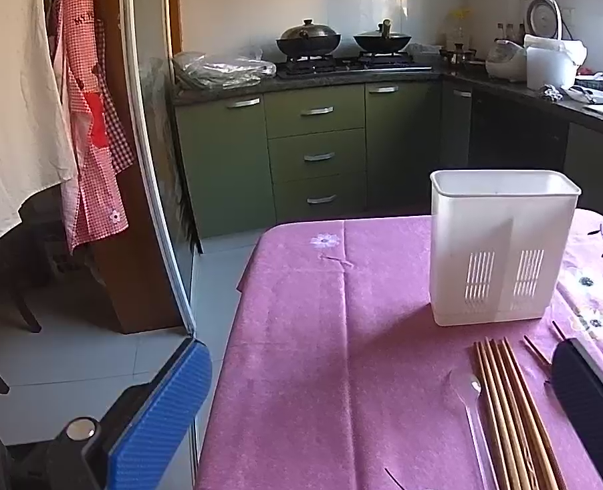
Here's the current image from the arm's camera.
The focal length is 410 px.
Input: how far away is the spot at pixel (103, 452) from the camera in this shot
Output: about 7 centimetres
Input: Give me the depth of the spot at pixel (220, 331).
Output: about 155 centimetres
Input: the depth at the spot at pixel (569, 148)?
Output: about 107 centimetres
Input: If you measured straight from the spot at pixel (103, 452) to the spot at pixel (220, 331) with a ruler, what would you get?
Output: about 153 centimetres
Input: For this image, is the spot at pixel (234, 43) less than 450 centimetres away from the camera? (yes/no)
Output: yes
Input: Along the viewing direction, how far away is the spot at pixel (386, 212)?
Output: about 214 centimetres
